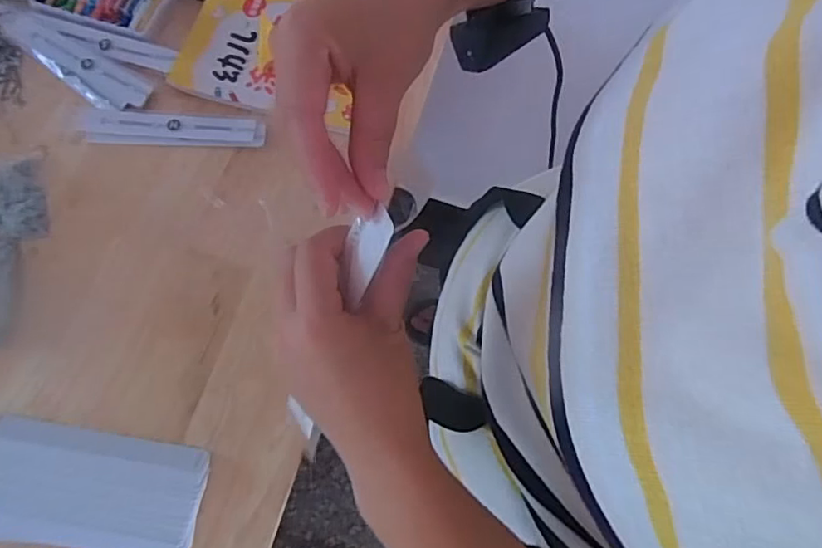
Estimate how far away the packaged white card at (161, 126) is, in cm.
64.6
